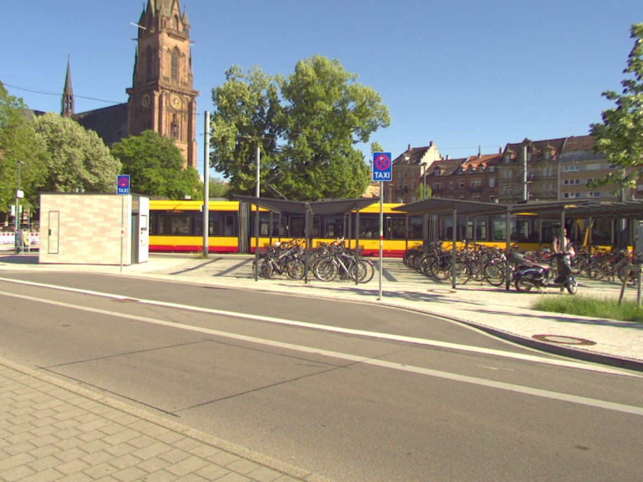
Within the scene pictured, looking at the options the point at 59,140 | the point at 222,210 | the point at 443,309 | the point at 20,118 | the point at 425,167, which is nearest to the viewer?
the point at 443,309

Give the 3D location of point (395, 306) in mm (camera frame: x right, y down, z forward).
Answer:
(1449, 1265, 11305)

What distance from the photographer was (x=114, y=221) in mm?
21082

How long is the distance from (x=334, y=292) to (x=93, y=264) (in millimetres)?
11560

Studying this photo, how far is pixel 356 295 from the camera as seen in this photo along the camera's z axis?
13.6m

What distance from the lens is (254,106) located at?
64.7 metres

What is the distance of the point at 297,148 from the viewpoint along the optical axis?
5708cm

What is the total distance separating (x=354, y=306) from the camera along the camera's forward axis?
1150cm

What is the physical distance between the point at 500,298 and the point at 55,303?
35.2 feet

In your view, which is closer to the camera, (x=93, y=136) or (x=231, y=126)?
(x=231, y=126)

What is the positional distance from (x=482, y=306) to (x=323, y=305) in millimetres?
3591

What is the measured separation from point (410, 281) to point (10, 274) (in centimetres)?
1349

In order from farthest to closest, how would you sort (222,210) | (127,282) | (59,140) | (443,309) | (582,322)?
(59,140), (222,210), (127,282), (443,309), (582,322)

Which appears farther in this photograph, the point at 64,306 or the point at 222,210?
the point at 222,210

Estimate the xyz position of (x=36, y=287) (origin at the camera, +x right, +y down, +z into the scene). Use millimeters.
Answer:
(-7681, 1236, 14160)

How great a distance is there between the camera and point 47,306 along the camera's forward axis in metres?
10.5

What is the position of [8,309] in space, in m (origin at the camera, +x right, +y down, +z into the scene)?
(-5.87, 1.27, 9.82)

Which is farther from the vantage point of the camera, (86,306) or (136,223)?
(136,223)

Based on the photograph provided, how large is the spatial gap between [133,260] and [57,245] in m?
3.07

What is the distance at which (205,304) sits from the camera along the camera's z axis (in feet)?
37.6

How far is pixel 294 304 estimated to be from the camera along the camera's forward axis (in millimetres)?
11530

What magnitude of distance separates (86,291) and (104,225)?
831cm

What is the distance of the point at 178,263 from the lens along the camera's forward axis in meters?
24.4
